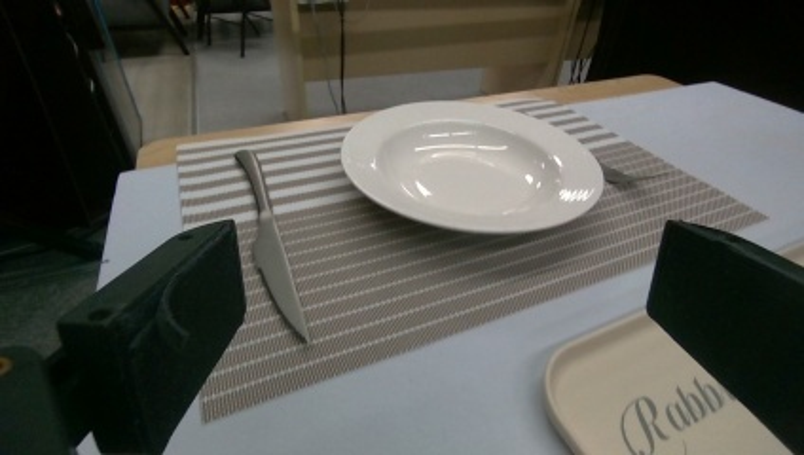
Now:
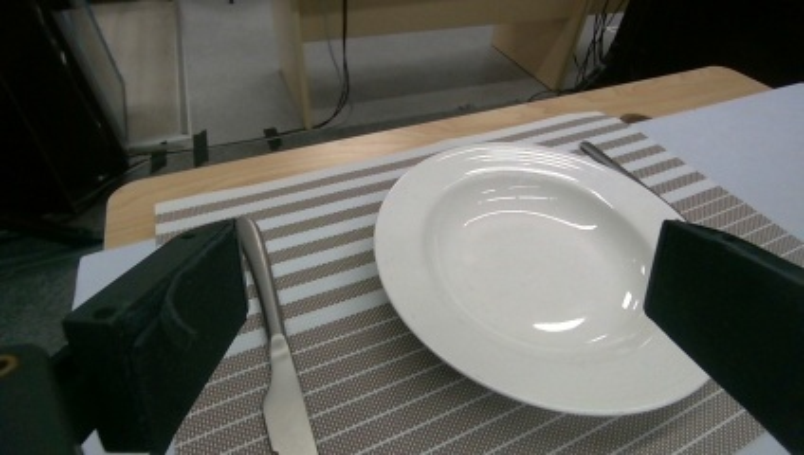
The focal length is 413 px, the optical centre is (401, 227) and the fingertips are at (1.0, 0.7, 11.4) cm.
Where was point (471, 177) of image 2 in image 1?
[416, 120]
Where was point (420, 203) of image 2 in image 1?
[377, 133]
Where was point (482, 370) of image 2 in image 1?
[424, 215]
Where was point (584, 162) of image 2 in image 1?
[502, 111]
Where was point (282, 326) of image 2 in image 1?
[270, 208]
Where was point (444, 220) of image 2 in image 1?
[396, 147]
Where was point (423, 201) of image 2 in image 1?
[380, 132]
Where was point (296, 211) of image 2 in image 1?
[287, 149]
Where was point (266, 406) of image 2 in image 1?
[254, 248]
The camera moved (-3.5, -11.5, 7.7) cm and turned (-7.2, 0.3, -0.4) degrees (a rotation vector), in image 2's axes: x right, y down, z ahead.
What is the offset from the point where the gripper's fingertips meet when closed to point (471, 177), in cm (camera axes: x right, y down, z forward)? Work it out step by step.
Match in image 1: (416, 120)
Lens distortion: small
Without the rotation = (416, 120) rotated by (7.2, -0.3, 0.4) degrees = (415, 63)
Disparity in y = 63 - 177 = -114 px
Pixels from centre = 63 - 227 = -164 px
Depth = (focal length × move down - pixels from centre × move ahead) / disparity = (413 × (-11.5) - (-164) × 7.7) / (-114) = (-4749.5 - (-1262.8)) / (-114) = -3486.7 / (-114) = 30.6 cm
Right of the camera = (x - centre x) × depth / focal length = (471 - 401) × 30.6 / 413 = 5.2 cm
Down from the camera = (y - centre y) × depth / focal length = (177 - 227) × 30.6 / 413 = -3.7 cm
Offset = (right, down, depth) - fingertips = (5.2, -3.7, 30.6) - (1.0, 0.7, 11.4) = (4.2, -4.4, 19.2) cm
Between the fingers? no
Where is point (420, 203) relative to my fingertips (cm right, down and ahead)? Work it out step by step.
Match in image 1: (377, 133)
Lens distortion: small
Without the rotation = (377, 133) rotated by (7.2, -0.3, 0.4) degrees = (375, 76)
Disparity in y = 76 - 203 = -127 px
Pixels from centre = 76 - 227 = -151 px
Depth = (focal length × move down - pixels from centre × move ahead) / disparity = (413 × (-11.5) - (-151) × 7.7) / (-127) = (-4749.5 - (-1162.7)) / (-127) = -3586.8 / (-127) = 28.2 cm
Right of the camera = (x - centre x) × depth / focal length = (420 - 401) × 28.2 / 413 = 1.3 cm
Down from the camera = (y - centre y) × depth / focal length = (203 - 227) × 28.2 / 413 = -1.6 cm
Offset = (right, down, depth) - fingertips = (1.3, -1.6, 28.2) - (1.0, 0.7, 11.4) = (0.3, -2.3, 16.8) cm
Between the fingers? no
